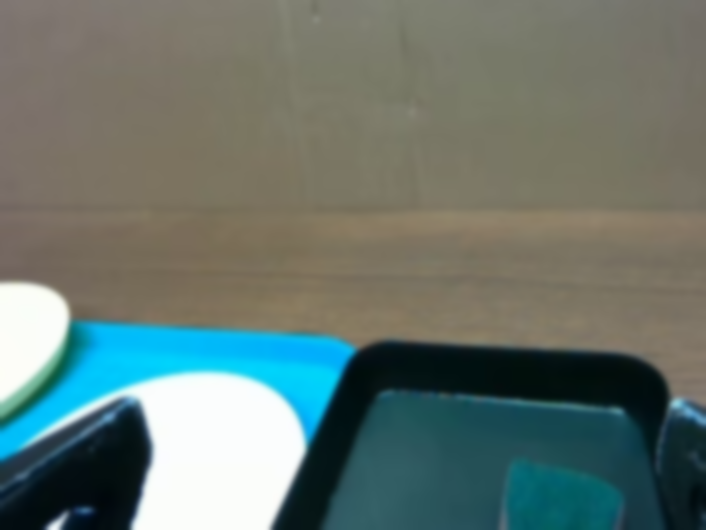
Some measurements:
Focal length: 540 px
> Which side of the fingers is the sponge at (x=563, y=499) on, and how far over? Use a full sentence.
Measured sideways from the fingers, the position of the sponge at (x=563, y=499) is 7.6 centimeters to the right.
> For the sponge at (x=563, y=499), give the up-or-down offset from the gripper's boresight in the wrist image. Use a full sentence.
The vertical component of the sponge at (x=563, y=499)'s offset from the gripper axis, in the wrist image, is 14.7 centimeters down.
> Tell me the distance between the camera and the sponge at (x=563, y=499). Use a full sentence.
The sponge at (x=563, y=499) appears at a camera distance of 25.0 centimeters.
